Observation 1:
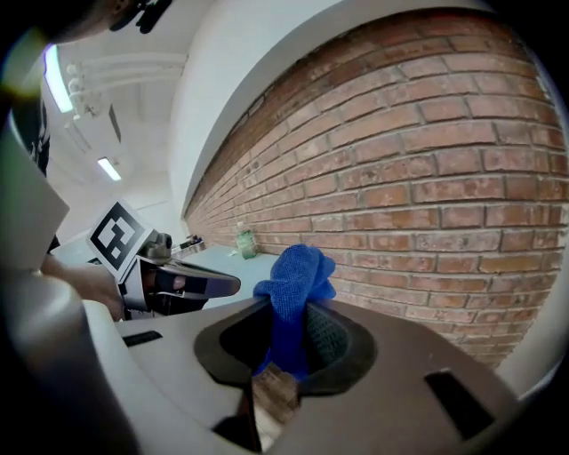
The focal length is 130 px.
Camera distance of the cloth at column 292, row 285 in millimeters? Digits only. 94
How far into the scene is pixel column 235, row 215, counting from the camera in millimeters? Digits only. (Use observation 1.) 885
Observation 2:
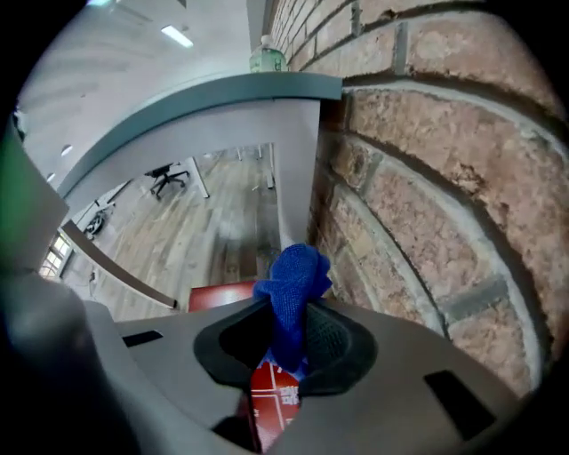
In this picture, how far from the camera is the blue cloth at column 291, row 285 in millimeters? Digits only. 95
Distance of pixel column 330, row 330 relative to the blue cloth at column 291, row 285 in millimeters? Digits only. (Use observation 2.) 41
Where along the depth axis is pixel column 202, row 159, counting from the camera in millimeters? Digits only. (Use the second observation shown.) 2457
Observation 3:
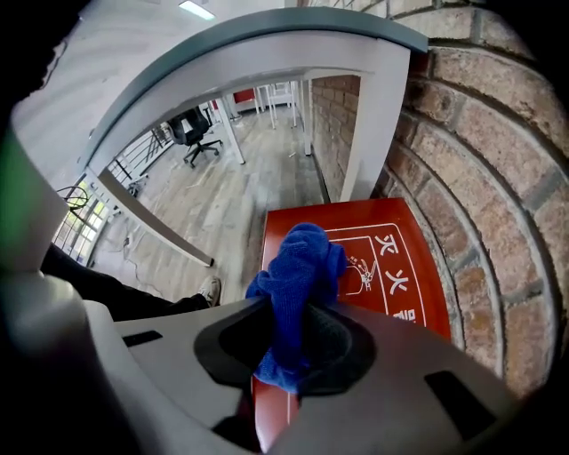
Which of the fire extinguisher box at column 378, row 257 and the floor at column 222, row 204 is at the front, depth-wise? fire extinguisher box
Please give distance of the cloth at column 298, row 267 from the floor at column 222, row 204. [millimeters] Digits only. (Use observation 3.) 1083
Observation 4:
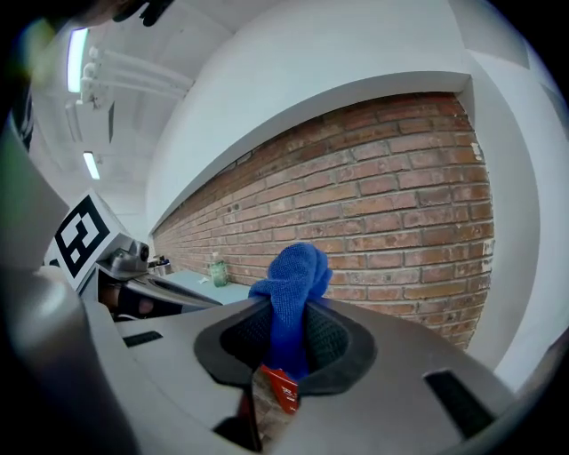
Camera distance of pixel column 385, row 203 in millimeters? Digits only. 365
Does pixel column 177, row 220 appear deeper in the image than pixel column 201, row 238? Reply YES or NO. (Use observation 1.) YES.
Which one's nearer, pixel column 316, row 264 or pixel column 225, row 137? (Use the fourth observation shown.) pixel column 316, row 264
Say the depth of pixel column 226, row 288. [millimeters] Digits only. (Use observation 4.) 705
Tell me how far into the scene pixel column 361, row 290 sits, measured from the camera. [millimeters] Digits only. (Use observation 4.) 417
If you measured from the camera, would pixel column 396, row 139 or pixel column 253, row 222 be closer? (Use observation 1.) pixel column 396, row 139
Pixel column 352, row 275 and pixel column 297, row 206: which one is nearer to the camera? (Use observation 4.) pixel column 352, row 275
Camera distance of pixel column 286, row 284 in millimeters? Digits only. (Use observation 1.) 95
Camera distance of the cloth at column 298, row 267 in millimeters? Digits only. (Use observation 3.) 101
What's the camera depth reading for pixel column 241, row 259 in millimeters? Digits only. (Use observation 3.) 731
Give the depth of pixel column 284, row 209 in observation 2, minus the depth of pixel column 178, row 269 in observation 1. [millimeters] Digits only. 98
